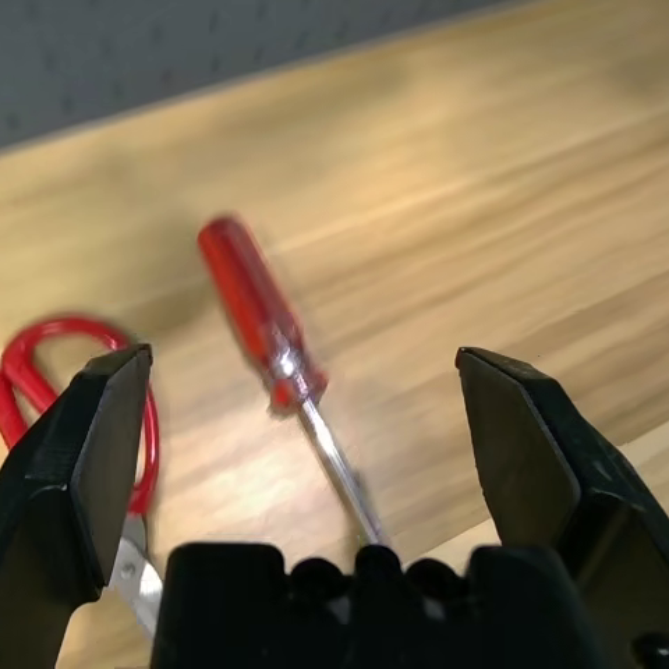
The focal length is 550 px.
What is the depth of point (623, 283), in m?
0.24
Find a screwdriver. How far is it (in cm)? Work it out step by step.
Position in the image: (262, 319)
Endpoints: (271, 395), (321, 371)
Size in the image = sqrt((321 - 271)^2 + (395 - 371)^2) = 55 px
Actual size: about 2.1 cm
Depth = focal length * actual size / size in the image = 550 * 2.1 / 55 = 21.0 cm
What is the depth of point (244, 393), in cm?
21.8
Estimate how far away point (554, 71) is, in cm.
28.7
